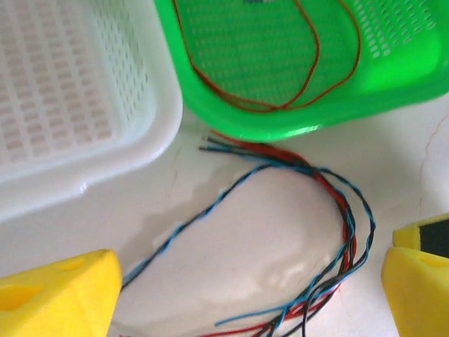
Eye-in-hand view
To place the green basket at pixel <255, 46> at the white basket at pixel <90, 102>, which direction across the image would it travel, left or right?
Left
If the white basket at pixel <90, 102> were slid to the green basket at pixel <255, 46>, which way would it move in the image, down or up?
Up
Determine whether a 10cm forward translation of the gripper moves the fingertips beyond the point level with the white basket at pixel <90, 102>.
No
